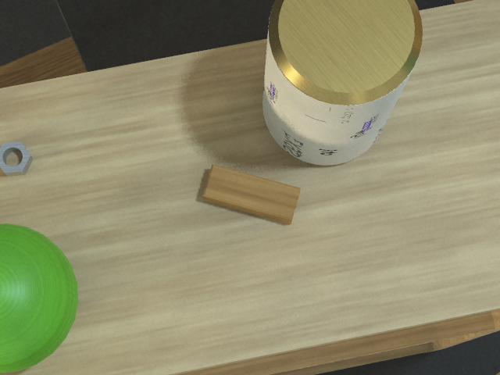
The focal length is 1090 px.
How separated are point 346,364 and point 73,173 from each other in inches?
26.01

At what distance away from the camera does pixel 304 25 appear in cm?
46.3

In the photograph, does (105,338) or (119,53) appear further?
(119,53)

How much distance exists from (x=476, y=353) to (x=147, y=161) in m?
0.71

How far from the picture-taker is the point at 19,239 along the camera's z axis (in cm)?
51.1

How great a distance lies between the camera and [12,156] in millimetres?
575

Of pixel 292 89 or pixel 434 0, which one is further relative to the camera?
pixel 434 0

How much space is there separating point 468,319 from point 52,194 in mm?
422

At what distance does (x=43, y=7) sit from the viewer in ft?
6.83

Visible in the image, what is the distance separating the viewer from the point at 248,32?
1.13 metres

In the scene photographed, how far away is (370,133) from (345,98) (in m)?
0.07

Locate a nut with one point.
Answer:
[23, 163]

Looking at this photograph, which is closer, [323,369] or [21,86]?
[21,86]

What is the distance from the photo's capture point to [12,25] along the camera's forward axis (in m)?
2.08

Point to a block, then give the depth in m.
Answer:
[251,194], 0.560 m

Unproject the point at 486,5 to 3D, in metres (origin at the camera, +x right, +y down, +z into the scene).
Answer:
(0.129, -0.099, 0.595)

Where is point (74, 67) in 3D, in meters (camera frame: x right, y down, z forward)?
(-0.202, -0.138, 1.256)

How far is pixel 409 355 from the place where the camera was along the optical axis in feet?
3.86

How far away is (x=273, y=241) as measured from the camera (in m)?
0.57
